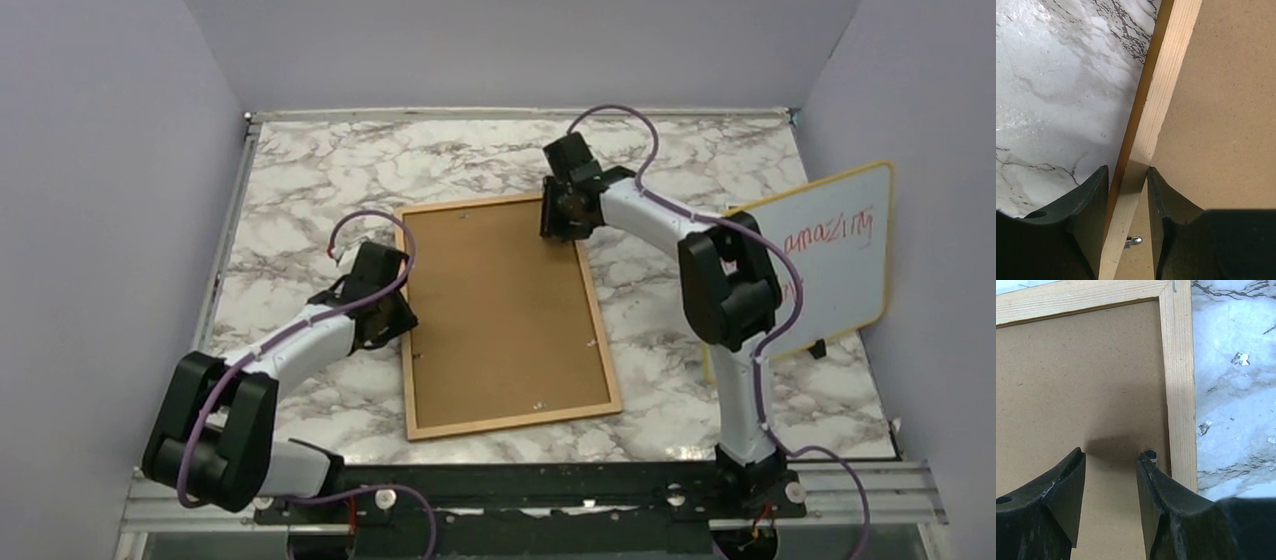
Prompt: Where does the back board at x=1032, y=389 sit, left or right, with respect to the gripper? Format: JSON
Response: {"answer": "left"}

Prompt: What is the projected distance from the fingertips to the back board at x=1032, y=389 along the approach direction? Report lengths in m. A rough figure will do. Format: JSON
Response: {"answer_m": 0.04}

